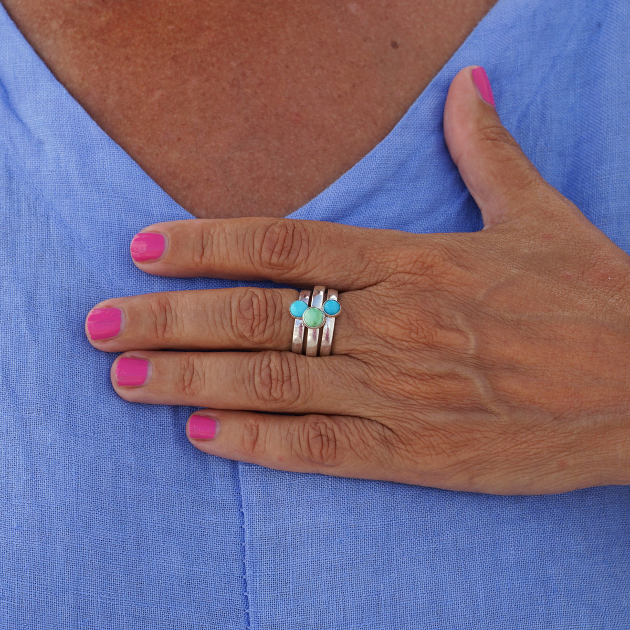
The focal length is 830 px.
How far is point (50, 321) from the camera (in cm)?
22.2
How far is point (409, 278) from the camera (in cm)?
23.7
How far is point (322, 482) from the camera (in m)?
0.230
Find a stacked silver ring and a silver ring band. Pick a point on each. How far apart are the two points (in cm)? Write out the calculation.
Stacked silver ring: pixel (314, 321), depth ≈ 22.7 cm
Silver ring band: pixel (314, 331), depth ≈ 23.0 cm
Gap across the image ≈ 0.3 cm
Depth gap = 23.0 − 22.7 = 0.3 cm
Total distance = √(gap across the image² + depth gap²) = √(0.3² + 0.3²) = 0.4 cm
